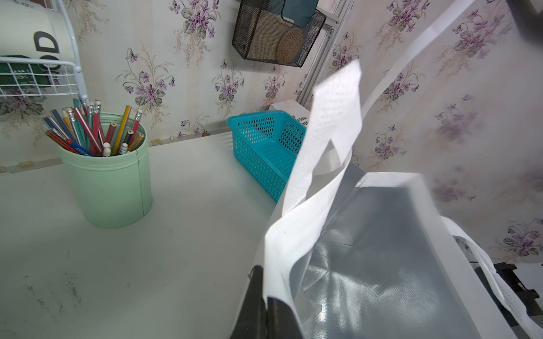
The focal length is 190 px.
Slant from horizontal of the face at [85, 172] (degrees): 90
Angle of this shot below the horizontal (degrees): 38
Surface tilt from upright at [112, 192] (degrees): 0
